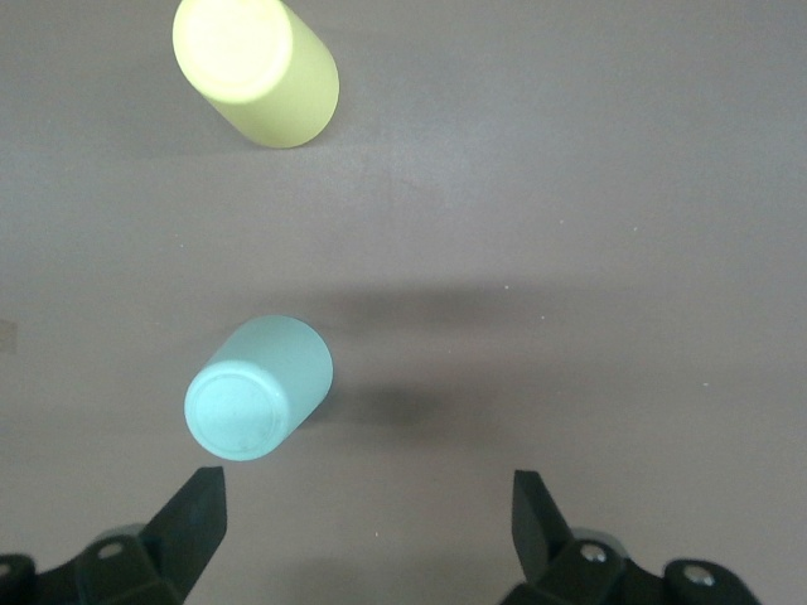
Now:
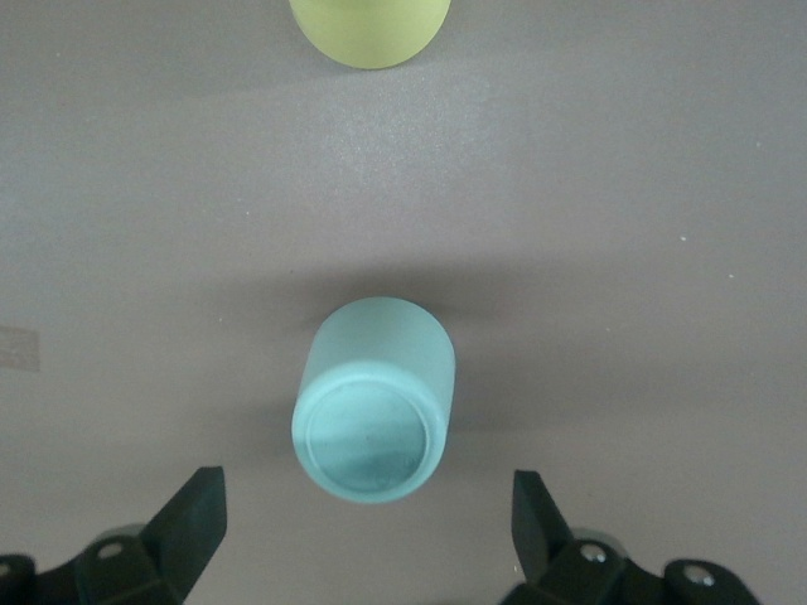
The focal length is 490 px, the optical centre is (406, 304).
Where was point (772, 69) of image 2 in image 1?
[569, 169]
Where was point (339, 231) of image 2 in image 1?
[249, 264]
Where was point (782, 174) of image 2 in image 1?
[579, 244]
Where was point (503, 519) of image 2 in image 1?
[368, 493]
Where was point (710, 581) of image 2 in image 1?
on the gripper
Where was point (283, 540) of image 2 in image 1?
hidden
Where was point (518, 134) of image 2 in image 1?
[384, 201]
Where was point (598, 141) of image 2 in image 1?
[443, 211]
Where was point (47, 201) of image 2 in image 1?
[32, 226]
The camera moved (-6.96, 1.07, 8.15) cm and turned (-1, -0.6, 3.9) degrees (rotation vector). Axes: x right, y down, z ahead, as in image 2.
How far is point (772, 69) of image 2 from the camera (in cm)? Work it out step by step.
Same point in image 1: (569, 169)
Lens distortion: small
Corrected for the turn = (569, 169) rotated by (1, 0.6, -3.9) degrees = (566, 148)
Disparity in x = 566 - 772 = -206 px
Pixels from centre = 566 - 406 = 160 px
Depth = (focal length * move right - pixels from centre * move ahead) / disparity = (490 * (-6.96) - 160 * 8.15) / (-206) = (-3410.4 - 1304) / (-206) = -4714.4 / (-206) = 22.9 cm
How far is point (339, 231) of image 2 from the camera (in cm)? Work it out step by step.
Same point in image 1: (249, 264)
Lens distortion: small
Corrected for the turn = (249, 264) rotated by (1, 0.6, -3.9) degrees = (252, 266)
Disparity in x = 252 - 339 = -87 px
Pixels from centre = 252 - 406 = -154 px
Depth = (focal length * move right - pixels from centre * move ahead) / disparity = (490 * (-6.96) - (-154) * 8.15) / (-87) = (-3410.4 - (-1255.1)) / (-87) = -2155.3 / (-87) = 24.8 cm
